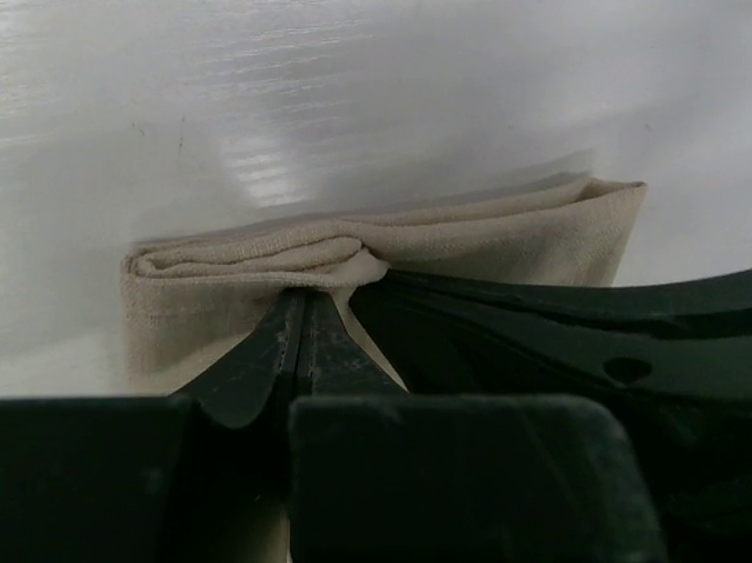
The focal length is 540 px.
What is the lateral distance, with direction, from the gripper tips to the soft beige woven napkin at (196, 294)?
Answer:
2.8 centimeters left
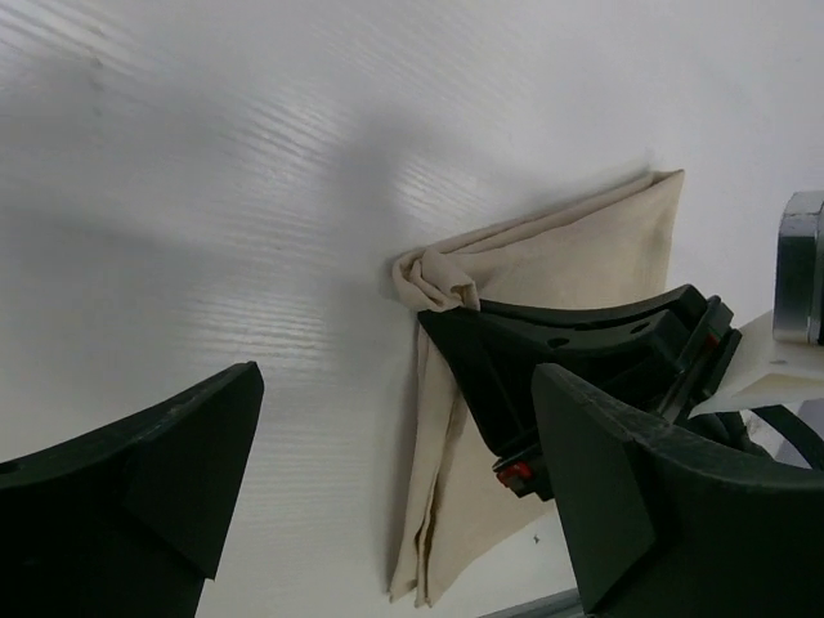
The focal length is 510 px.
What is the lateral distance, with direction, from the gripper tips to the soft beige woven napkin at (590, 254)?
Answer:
11.9 centimeters right
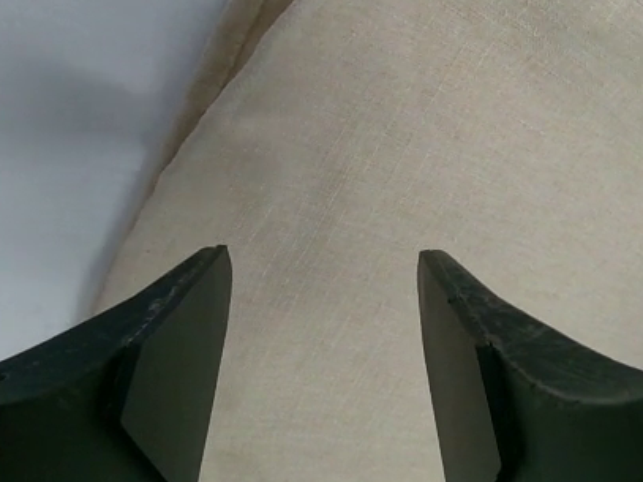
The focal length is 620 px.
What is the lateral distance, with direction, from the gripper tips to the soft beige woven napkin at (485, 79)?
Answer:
5.3 centimeters right
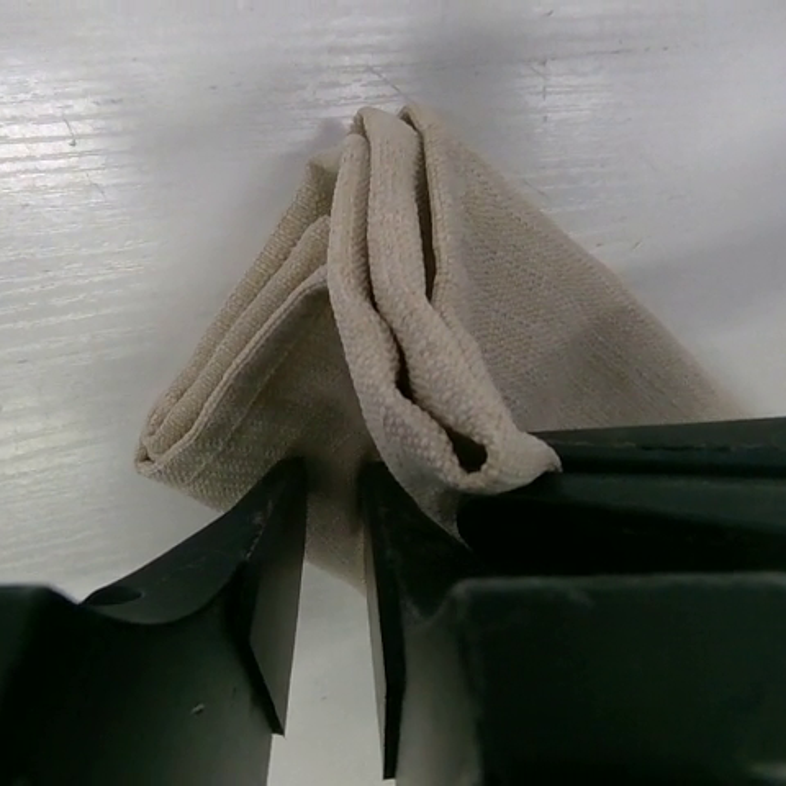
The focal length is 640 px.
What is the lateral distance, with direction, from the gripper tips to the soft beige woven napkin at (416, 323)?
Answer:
1.4 centimeters right
